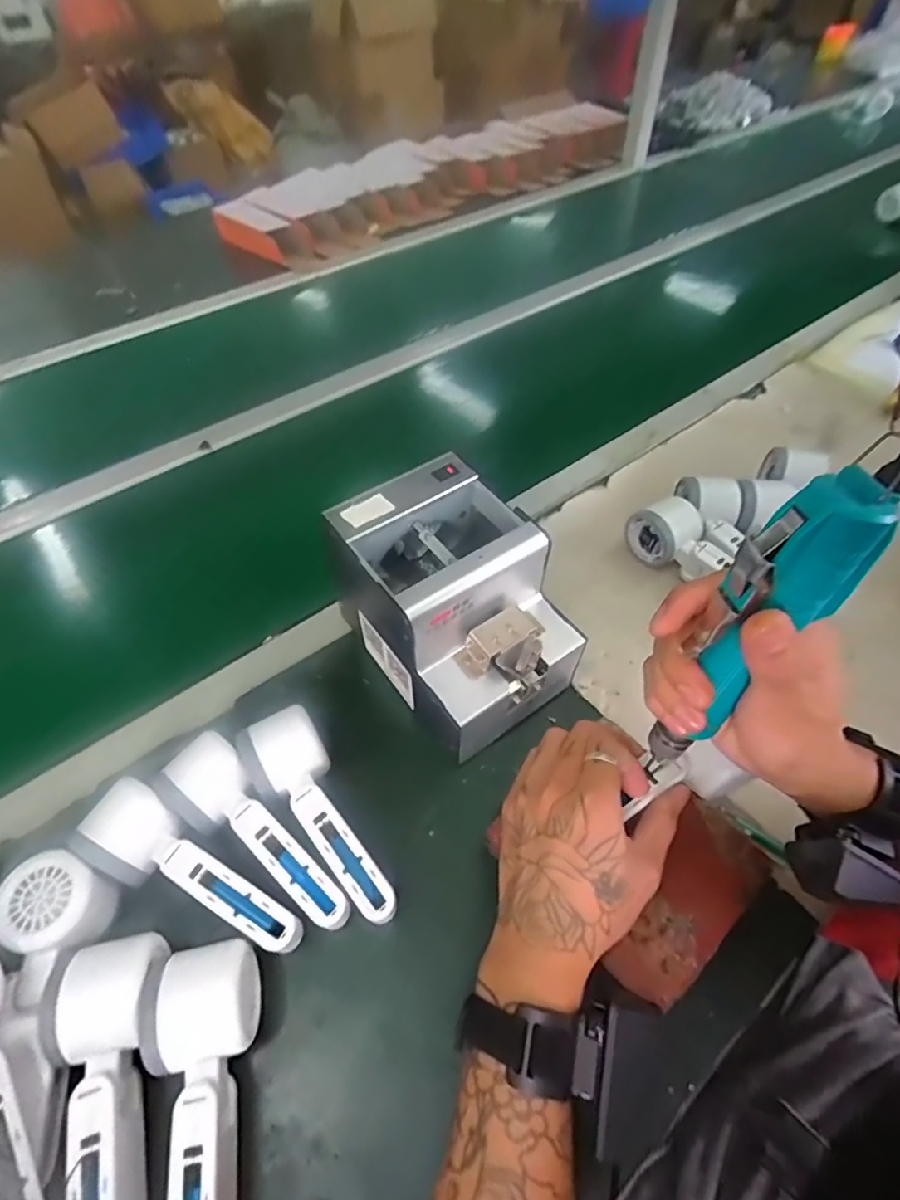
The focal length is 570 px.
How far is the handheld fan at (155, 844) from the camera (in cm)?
38.0
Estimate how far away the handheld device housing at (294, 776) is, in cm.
40.5
